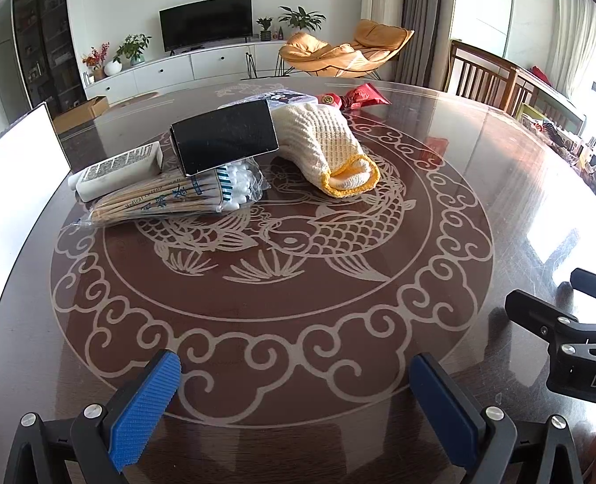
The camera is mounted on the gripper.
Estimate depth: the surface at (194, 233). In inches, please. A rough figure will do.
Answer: 6 in
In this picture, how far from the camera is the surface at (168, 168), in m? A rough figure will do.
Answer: 0.22 m
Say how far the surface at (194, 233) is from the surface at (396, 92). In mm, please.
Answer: 457 mm
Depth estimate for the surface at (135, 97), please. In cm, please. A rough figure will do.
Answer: 217 cm
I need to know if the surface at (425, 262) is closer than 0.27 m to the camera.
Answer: yes
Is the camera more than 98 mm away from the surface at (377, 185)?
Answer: yes
